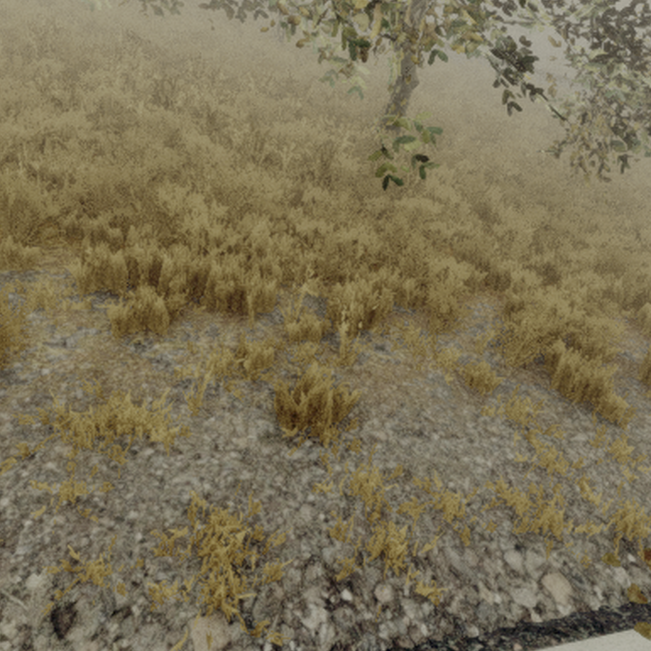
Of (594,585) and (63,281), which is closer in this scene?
(594,585)

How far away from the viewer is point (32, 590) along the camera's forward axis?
2.91m

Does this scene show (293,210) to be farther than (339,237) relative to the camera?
Yes

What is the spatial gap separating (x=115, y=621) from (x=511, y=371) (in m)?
3.65

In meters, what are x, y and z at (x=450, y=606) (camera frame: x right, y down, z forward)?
(0.71, 1.51, 3.15)

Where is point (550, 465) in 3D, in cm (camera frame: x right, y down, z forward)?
(174, 105, 413)

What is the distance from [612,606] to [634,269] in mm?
5454

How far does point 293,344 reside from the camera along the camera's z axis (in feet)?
15.6

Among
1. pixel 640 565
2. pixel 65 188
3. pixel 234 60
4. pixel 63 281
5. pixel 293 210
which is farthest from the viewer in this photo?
pixel 234 60

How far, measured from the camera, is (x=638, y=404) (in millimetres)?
5097

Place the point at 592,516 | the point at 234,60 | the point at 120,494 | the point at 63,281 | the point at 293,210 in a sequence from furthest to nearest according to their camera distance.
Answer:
the point at 234,60 > the point at 293,210 > the point at 63,281 > the point at 592,516 > the point at 120,494

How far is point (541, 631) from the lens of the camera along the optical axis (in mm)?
3069

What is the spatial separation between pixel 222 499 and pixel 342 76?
13.5 meters

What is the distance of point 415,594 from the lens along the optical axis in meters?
3.19

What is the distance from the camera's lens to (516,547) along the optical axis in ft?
11.7

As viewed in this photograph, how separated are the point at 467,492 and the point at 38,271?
12.9 ft

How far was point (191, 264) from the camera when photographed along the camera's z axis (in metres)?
4.88

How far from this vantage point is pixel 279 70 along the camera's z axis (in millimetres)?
11998

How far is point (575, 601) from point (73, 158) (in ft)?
20.8

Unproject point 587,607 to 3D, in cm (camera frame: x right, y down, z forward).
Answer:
(156, 164, 327)

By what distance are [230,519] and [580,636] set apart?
6.57ft

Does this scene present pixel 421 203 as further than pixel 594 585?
Yes

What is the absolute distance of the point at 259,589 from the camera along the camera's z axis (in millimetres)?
3070
